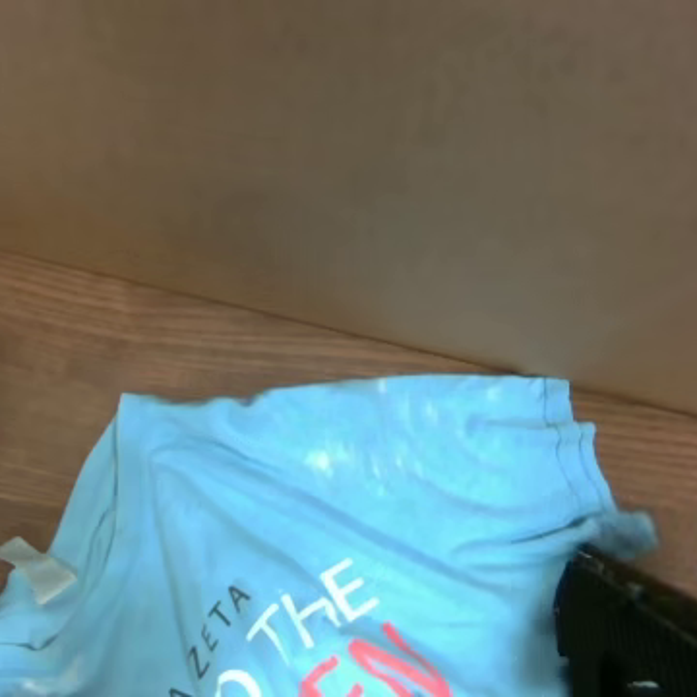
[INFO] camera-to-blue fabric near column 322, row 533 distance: 0.41 metres
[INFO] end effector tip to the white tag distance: 0.32 metres
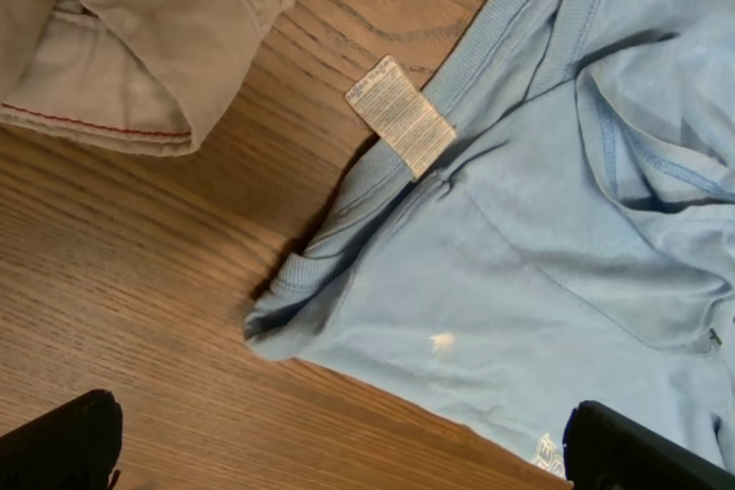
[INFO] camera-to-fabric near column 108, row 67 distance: 0.14 metres
